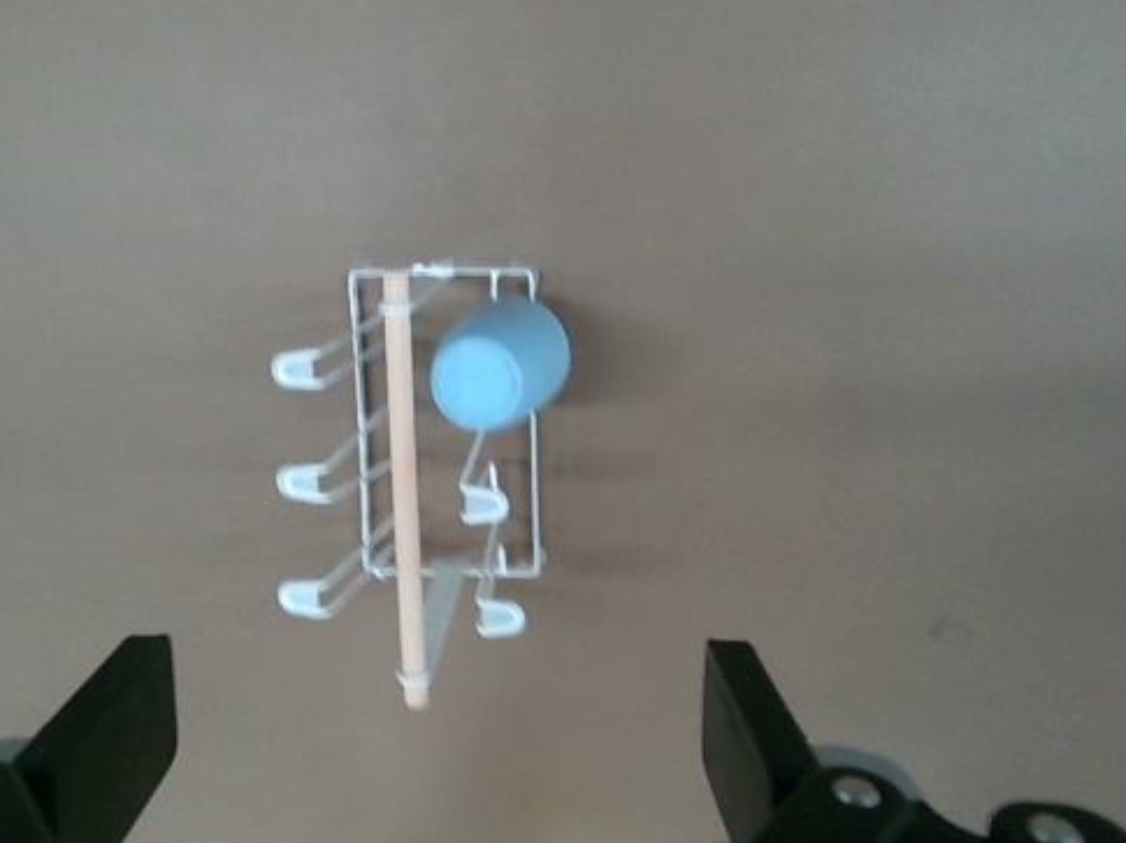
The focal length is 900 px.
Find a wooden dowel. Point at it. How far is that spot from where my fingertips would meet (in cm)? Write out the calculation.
Where the fingertips would meet: pixel (438, 694), depth ≈ 16.4 cm
Wooden dowel: pixel (398, 284), depth ≈ 47.9 cm
Forward = object depth − fingertip depth = 47.9 − 16.4 = 31.5 cm
Right of the fingertips ≈ -4.1 cm
Down from the fingertips ≈ -9.9 cm
Straight-line distance = √(forward² + right² + down²) = √(31.5² + (-4.1)² + (-9.9)²) = 33.3 cm
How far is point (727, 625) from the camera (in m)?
0.676
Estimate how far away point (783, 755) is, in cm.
11.7
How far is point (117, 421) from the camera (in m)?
0.694
